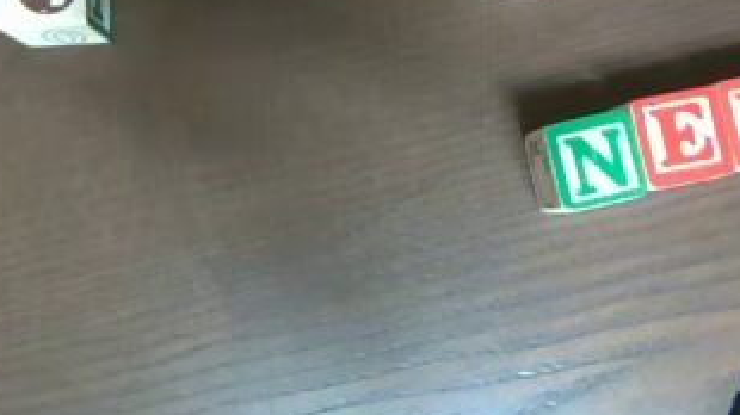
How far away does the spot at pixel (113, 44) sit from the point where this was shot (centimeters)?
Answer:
27.7 centimeters
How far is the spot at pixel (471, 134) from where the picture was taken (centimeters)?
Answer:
28.2 centimeters
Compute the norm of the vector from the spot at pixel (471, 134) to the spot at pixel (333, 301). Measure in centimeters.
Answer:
7.8 centimeters
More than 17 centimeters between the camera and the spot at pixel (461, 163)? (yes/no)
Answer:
Yes
